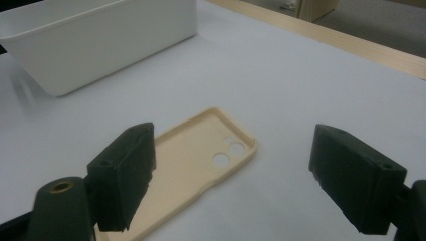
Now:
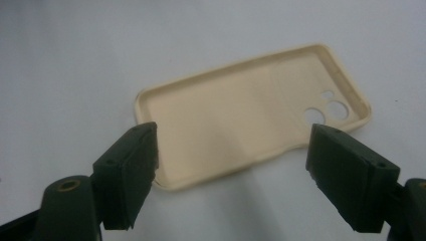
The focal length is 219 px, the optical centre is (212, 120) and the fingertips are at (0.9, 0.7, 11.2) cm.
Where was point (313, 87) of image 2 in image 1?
[217, 138]
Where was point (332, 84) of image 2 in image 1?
[229, 132]
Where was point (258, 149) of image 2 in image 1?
[183, 195]
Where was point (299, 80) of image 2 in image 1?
[206, 136]
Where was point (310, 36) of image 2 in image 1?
[208, 104]
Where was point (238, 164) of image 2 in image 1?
[172, 208]
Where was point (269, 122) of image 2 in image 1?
[188, 172]
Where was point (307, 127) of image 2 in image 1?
[217, 167]
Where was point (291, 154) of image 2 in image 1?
[210, 191]
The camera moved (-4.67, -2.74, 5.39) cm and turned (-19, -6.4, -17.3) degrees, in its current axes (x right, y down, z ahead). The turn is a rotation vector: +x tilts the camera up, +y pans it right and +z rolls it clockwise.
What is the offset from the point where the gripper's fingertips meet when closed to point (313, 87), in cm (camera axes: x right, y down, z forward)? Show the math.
In image 1: (217, 138)
Lens distortion: small
Corrected for the turn = (217, 138) rotated by (19, 6.4, 17.3) degrees = (247, 70)
Disparity in x = 247 - 313 = -66 px
Pixels from centre = 247 - 212 = 35 px
Depth = (focal length * move right - pixels from centre * move ahead) / disparity = (219 * (-4.67) - 35 * 5.39) / (-66) = (-1022.73 - 188.65) / (-66) = -1211.38 / (-66) = 18.4 cm
Right of the camera = (x - centre x) * depth / focal length = (313 - 212) * 18.4 / 219 = 8.5 cm
Down from the camera = (y - centre y) * depth / focal length = (87 - 120) * 18.4 / 219 = -2.8 cm
From the fingertips = (right, down, depth) - fingertips = (8.5, -2.8, 18.4) - (0.9, 0.7, 11.2) = (7.6, -3.5, 7.2) cm
Would closing now pinch that exact spot? no
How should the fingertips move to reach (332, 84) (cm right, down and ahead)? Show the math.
In image 1: (229, 132)
Lens distortion: small
Corrected for the turn = (229, 132) rotated by (19, 6.4, 17.3) degrees = (262, 67)
Disparity in x = 262 - 332 = -70 px
Pixels from centre = 262 - 212 = 50 px
Depth = (focal length * move right - pixels from centre * move ahead) / disparity = (219 * (-4.67) - 50 * 5.39) / (-70) = (-1022.73 - 269.5) / (-70) = -1292.23 / (-70) = 18.5 cm
Right of the camera = (x - centre x) * depth / focal length = (332 - 212) * 18.5 / 219 = 10.1 cm
Down from the camera = (y - centre y) * depth / focal length = (84 - 120) * 18.5 / 219 = -3.0 cm
From the fingertips = (right, down, depth) - fingertips = (10.1, -3.0, 18.5) - (0.9, 0.7, 11.2) = (9.2, -3.7, 7.3) cm
Would closing now pinch that exact spot? no
